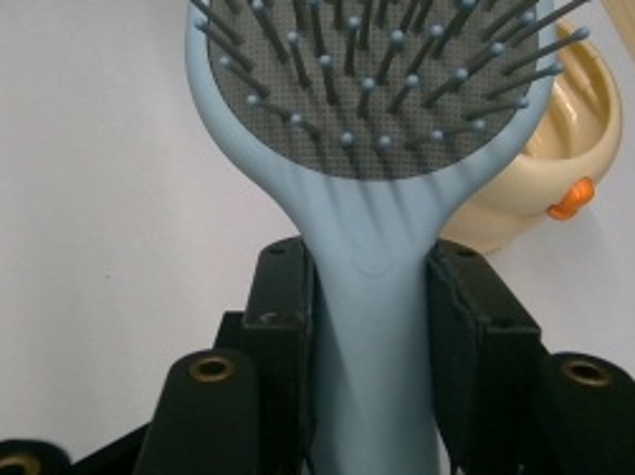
Compute the depth of the spot at pixel 24,140 in camera coordinates. [metres]
=> roughly 0.277 metres
Estimate how far the spot at pixel 499,140 lies from the spot at pixel 588,130 in the physical scene. [metres]
=> roughly 0.179 metres
Q: distance between the spot at pixel 24,140 and the spot at pixel 471,294, in metres?
=> roughly 0.268 metres
Need the farther of the spot at pixel 588,130 and the spot at pixel 471,294 from the camera.
=> the spot at pixel 588,130
Looking at this photo, would you say the spot at pixel 352,77 is nearer to the camera than the spot at pixel 24,31? (Y/N)
=> Y
From this vantage point, how far off is the spot at pixel 504,87, in metres?
=> roughly 0.091 metres
What's the depth of the spot at pixel 499,140 in this frame, in metres?
=> roughly 0.095 metres
